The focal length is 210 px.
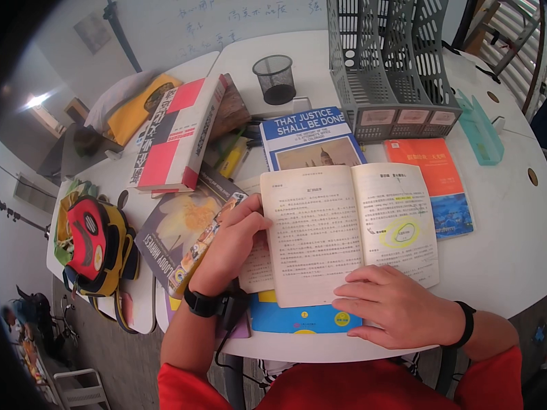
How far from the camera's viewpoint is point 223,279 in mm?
269

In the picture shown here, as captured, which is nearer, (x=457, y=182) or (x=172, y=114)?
(x=457, y=182)

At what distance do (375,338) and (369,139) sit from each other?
1.137 feet

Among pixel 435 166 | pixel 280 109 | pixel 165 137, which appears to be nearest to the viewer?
pixel 435 166

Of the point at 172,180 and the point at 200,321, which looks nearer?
the point at 200,321

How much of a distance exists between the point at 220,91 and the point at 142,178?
0.802ft

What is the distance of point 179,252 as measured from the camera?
1.040 feet

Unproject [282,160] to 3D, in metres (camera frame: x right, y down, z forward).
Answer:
(0.016, -0.078, 0.360)

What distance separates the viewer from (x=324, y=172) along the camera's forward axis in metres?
0.29

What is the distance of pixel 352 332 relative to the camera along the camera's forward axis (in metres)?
0.23

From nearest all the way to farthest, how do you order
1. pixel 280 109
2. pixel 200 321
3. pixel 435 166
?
pixel 200 321 < pixel 435 166 < pixel 280 109

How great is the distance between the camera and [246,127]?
0.46 metres

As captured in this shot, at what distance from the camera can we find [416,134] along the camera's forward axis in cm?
34.1

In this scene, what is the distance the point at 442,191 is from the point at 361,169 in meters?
0.18

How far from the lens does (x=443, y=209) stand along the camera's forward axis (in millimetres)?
287

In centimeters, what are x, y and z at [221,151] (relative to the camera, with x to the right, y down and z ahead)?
(-11.8, -11.9, 45.5)

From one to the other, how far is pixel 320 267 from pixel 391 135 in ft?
0.96

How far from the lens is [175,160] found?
0.34 meters

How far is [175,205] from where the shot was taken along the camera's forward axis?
1.166 ft

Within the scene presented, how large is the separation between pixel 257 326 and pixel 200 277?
126mm

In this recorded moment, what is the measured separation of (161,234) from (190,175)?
0.12 m

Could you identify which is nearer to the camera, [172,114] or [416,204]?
[416,204]

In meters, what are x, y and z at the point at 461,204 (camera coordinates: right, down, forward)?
(0.351, -0.004, 0.277)
